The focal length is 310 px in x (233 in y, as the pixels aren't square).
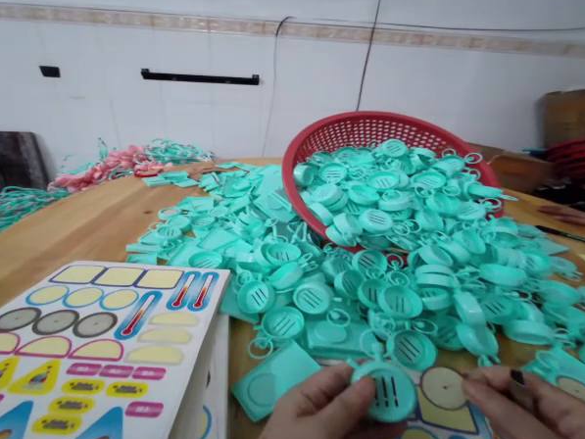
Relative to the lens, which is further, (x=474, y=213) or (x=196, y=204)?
(x=196, y=204)

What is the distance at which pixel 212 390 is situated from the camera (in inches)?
11.30

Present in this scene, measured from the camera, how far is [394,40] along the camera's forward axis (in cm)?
132.9

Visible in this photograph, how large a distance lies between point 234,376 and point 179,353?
2.79 inches

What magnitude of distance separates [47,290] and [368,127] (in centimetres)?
61.4

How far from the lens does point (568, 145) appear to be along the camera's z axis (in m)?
1.54

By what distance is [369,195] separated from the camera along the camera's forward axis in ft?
1.56

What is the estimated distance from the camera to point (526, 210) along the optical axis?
88.3 cm

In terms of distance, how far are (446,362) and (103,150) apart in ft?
5.28

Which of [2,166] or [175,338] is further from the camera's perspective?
[2,166]

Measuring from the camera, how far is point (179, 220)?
59.8 centimetres

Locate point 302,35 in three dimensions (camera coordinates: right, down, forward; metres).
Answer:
(0.045, -1.101, 1.265)

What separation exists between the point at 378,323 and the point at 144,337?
0.25 meters

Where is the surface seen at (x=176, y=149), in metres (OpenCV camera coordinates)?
(-0.516, -0.420, 1.315)

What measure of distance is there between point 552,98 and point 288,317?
2002mm

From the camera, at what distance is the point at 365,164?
0.54m

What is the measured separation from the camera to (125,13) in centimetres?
116.9

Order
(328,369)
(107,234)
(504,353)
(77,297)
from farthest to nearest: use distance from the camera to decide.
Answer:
(107,234)
(504,353)
(77,297)
(328,369)

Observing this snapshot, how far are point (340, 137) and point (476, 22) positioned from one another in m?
1.37

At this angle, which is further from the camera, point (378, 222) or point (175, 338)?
point (378, 222)

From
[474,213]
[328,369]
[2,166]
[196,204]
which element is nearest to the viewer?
[328,369]

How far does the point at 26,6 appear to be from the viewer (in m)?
1.11

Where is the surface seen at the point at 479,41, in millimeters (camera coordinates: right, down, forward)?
(897, -1132, 1373)
